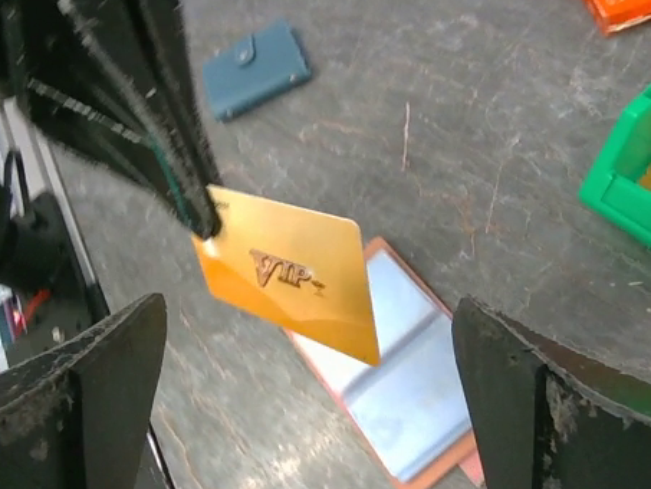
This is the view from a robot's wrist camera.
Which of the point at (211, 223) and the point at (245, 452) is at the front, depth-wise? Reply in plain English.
That would be the point at (211, 223).
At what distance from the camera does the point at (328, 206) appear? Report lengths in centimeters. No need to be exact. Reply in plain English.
Around 48 cm.
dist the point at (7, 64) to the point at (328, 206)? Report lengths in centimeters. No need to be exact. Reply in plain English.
I'd say 31 cm.
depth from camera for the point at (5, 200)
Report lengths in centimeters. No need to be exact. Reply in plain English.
Approximately 49 cm.
